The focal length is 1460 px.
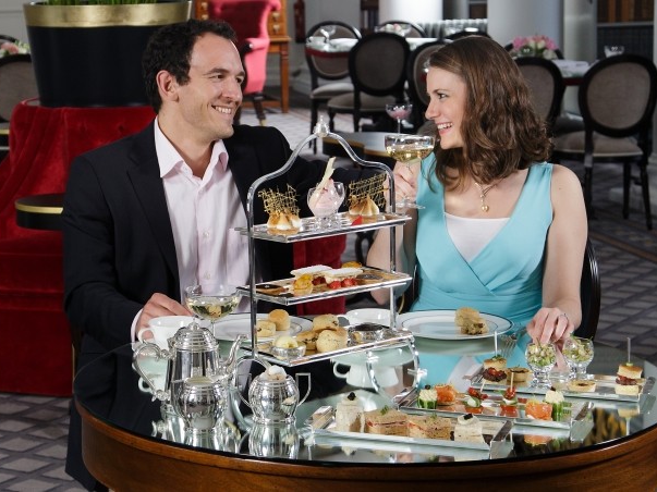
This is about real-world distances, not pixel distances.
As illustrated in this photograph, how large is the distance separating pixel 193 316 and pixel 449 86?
2.49 ft

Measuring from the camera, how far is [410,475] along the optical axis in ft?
6.43

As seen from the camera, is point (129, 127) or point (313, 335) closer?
point (313, 335)

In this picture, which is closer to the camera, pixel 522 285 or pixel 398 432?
pixel 398 432

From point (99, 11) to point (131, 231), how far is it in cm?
170

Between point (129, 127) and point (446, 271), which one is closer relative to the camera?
point (446, 271)

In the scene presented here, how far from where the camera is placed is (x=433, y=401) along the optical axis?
2201mm

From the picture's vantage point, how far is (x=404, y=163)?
2603 millimetres

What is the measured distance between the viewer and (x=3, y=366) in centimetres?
486

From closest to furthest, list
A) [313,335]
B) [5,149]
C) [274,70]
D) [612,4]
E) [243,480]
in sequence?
[243,480]
[313,335]
[5,149]
[612,4]
[274,70]

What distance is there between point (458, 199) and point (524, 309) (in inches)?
10.7

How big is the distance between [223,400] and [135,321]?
60cm

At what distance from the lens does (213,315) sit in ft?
7.82

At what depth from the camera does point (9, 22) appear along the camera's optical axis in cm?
1617

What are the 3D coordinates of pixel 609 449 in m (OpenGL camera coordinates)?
(0.39, -0.28, -2.06)

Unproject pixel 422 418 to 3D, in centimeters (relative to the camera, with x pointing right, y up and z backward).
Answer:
(13, -25, -210)

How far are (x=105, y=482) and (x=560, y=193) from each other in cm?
127

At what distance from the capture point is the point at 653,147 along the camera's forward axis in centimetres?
856

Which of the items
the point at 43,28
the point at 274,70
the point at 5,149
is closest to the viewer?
the point at 43,28

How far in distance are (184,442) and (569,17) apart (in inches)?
405

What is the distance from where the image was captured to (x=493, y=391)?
233cm

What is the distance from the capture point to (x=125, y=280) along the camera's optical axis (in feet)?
9.80

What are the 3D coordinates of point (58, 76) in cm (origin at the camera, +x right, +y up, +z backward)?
(-89, 56, -478)
